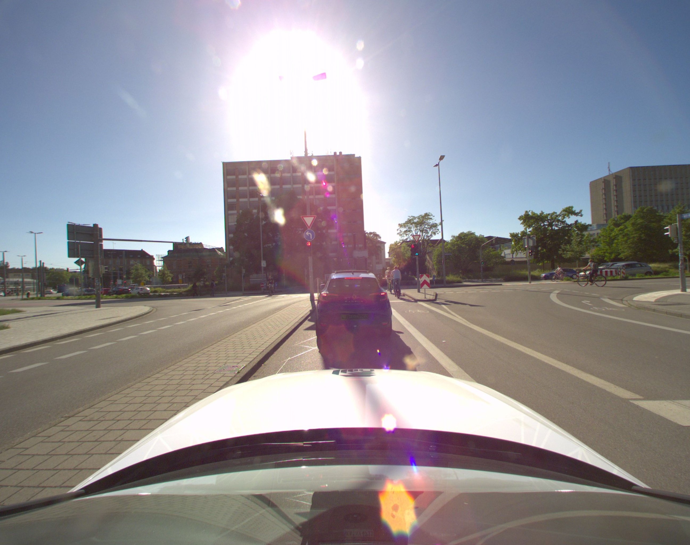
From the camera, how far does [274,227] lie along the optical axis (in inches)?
1951

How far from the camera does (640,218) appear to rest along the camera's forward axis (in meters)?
47.1

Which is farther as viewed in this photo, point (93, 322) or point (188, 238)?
point (188, 238)

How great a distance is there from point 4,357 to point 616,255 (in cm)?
7993

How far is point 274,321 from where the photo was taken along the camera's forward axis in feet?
25.7

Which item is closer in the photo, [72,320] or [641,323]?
[641,323]

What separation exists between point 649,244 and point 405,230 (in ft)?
148

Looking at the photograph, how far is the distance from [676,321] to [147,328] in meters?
15.9

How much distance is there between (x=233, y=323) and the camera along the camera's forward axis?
8.44 meters

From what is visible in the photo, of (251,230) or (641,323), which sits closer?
(641,323)

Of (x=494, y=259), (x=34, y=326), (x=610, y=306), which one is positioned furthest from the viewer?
(x=494, y=259)

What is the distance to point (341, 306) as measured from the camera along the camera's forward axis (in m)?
5.76

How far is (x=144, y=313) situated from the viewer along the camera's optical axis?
1302 cm

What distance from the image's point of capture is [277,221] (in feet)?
165

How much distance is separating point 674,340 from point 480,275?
41998mm

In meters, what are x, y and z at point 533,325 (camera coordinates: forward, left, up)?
(7.03, -5.00, -1.47)

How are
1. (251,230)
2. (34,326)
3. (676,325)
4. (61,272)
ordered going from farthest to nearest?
(61,272) > (251,230) > (34,326) > (676,325)

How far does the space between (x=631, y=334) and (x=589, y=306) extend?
17.2ft

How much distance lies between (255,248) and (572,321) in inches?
1950

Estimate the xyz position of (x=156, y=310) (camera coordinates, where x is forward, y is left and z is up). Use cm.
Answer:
(1481, 1107, -226)

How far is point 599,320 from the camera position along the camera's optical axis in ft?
24.6

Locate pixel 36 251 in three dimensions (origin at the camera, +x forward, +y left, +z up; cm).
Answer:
(5771, 7013, 436)

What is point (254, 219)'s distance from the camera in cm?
5000
